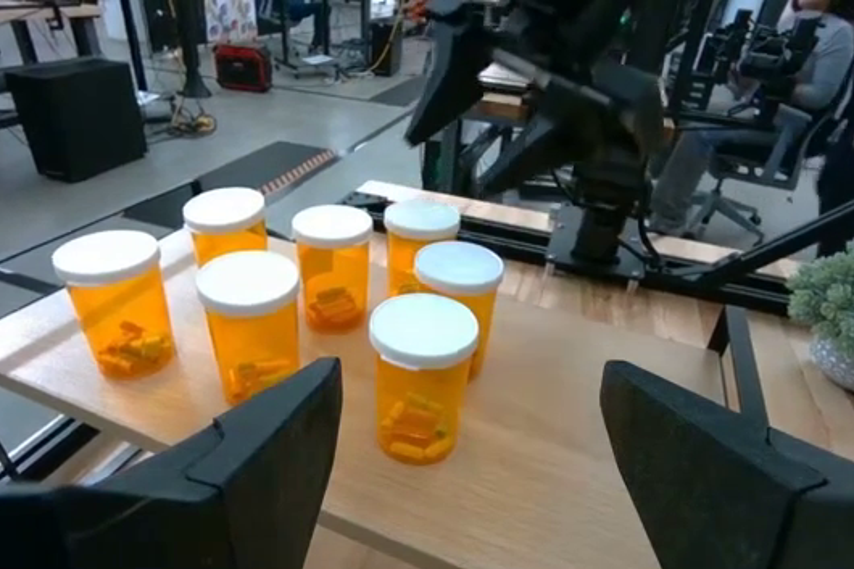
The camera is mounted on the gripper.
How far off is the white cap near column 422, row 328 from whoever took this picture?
Roughly 212 mm from the viewpoint.

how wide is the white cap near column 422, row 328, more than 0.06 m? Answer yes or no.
no

